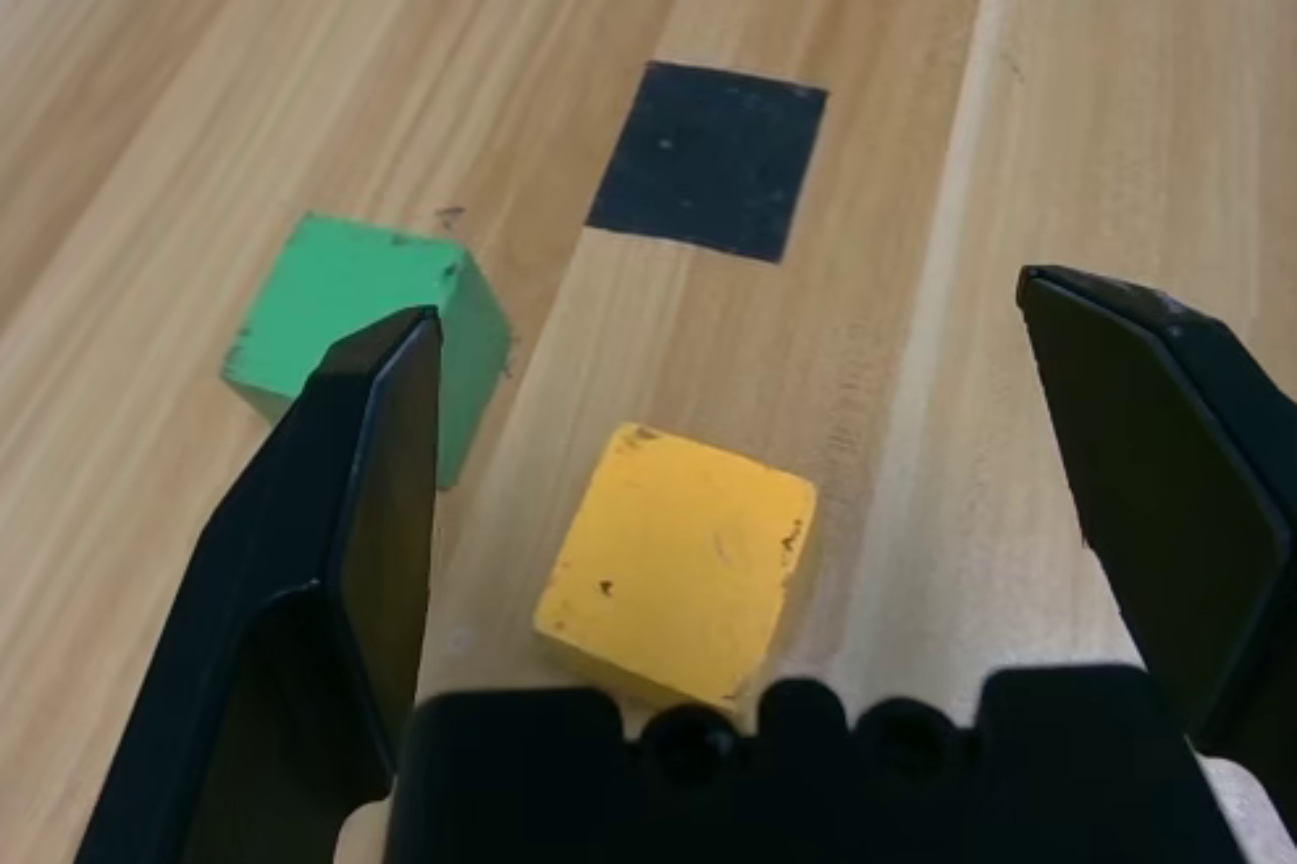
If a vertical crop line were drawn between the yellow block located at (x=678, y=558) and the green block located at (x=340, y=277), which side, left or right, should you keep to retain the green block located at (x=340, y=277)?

Left.

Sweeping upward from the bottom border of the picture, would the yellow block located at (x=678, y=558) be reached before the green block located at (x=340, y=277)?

Yes.

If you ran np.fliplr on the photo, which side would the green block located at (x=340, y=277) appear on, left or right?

Right.

